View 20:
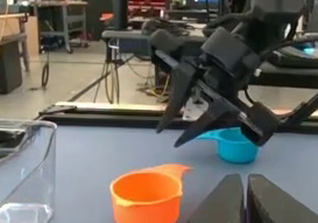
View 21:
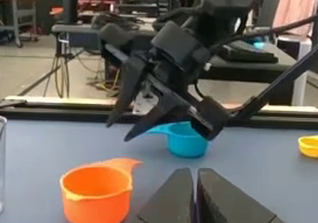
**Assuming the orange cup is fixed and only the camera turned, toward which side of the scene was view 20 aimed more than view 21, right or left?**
Left.

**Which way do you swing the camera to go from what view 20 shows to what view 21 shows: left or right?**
Right.

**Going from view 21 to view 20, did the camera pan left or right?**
Left.

